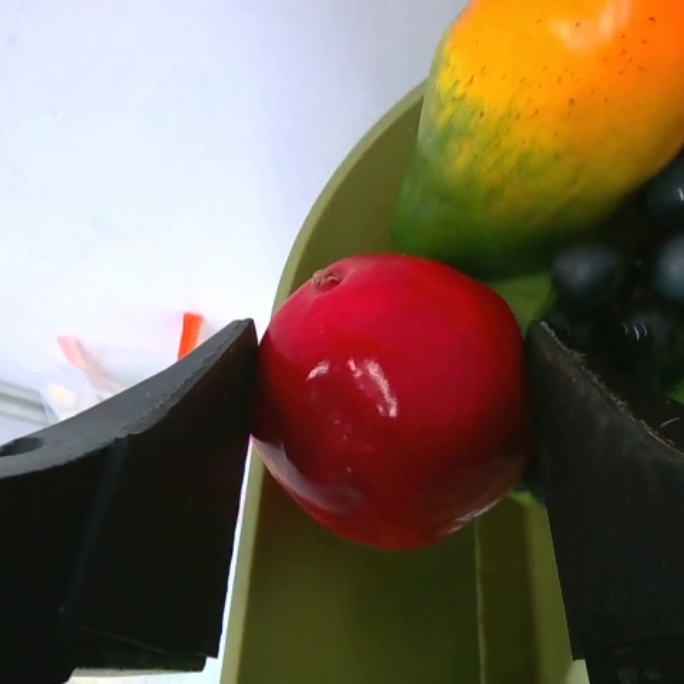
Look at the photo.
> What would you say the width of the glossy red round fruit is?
Something like 5.9cm.
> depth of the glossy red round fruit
10.8cm, roughly.
